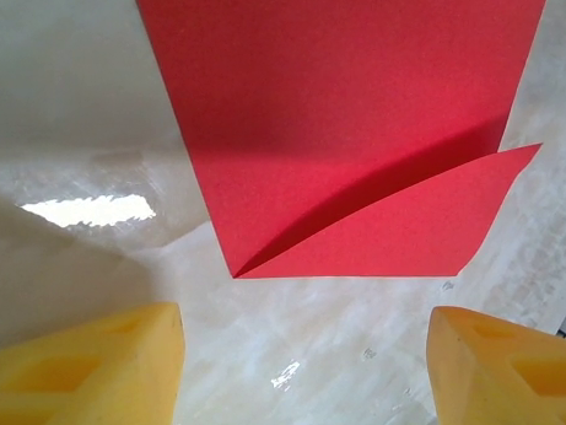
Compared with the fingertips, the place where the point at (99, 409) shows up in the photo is lower.
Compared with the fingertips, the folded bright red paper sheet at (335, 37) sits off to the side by 5 mm right.
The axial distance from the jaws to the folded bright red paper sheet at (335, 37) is 25 mm.
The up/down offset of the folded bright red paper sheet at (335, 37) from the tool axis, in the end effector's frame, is 50 mm up.
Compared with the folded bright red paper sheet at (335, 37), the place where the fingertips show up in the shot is lower.
